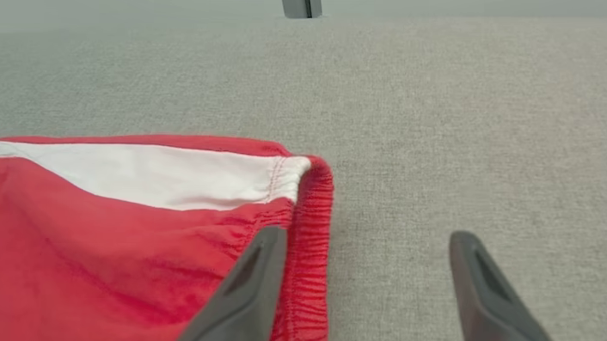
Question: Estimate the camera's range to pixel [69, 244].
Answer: In camera coordinates, pixel [69, 244] has a depth of 20.1 cm.

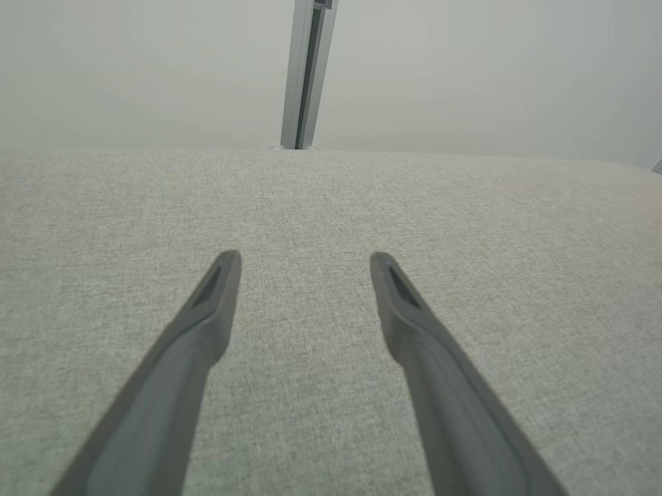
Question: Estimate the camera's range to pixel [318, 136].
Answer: In camera coordinates, pixel [318, 136] has a depth of 63.4 cm.

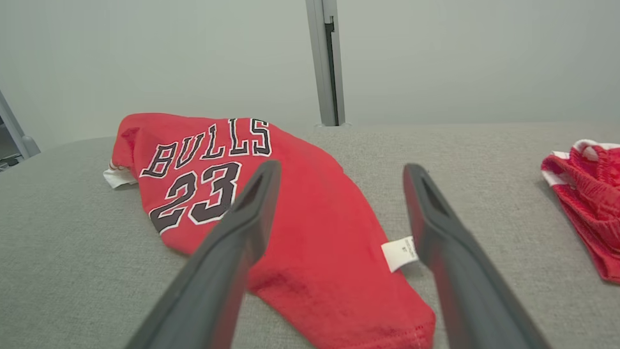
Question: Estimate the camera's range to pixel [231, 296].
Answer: In camera coordinates, pixel [231, 296] has a depth of 7.2 cm.

